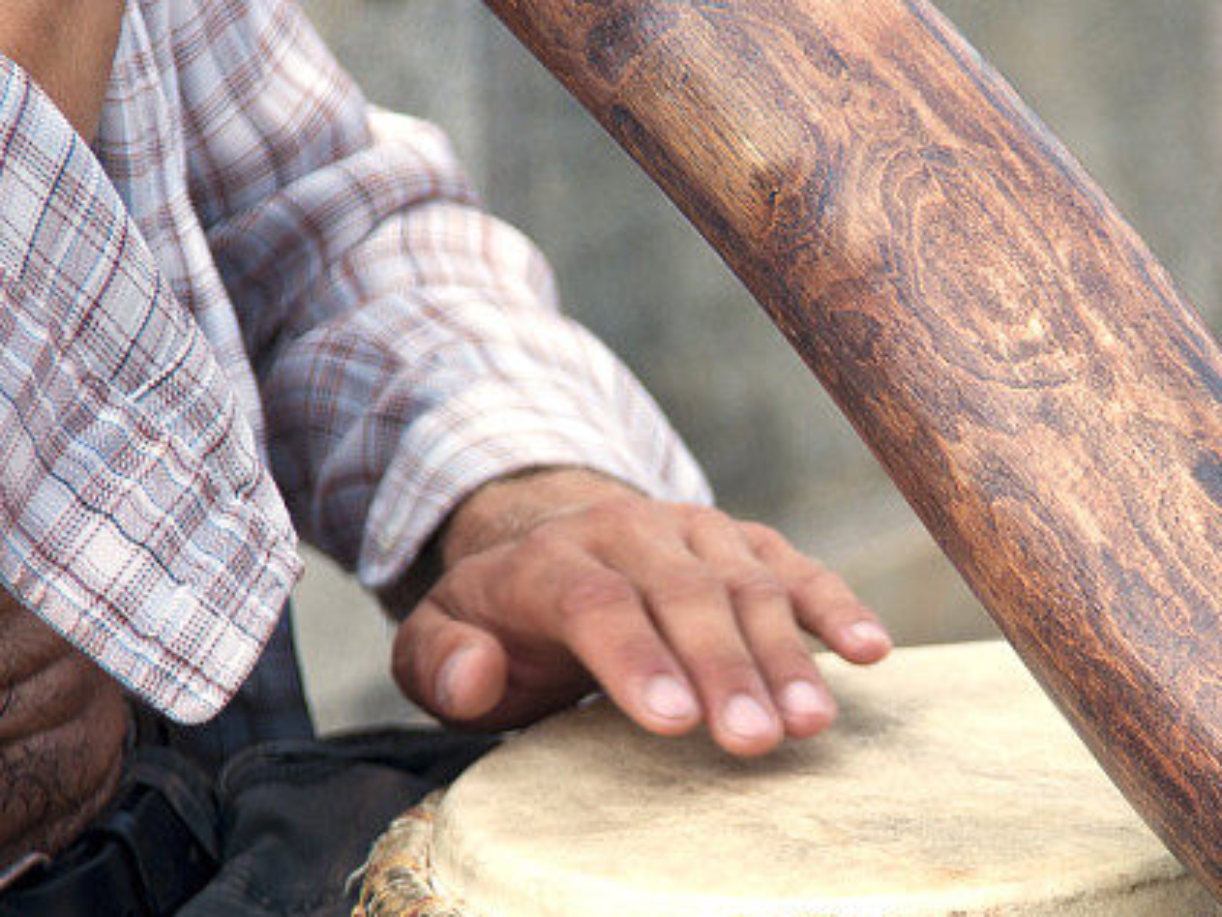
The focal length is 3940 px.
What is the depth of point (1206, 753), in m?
1.104
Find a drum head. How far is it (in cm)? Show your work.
Position in the image: (819, 828)
Endpoints: (436, 834), (1145, 828)
Apparent size = √((1145 − 436)² + (834 − 828)²) = 709 px
True size ≈ 22.2 cm
Distance = focal length × true size / apparent size = 3940 × 22.2 / 709 = 123.4 cm
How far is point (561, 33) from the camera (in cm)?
119.4
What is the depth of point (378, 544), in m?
1.491
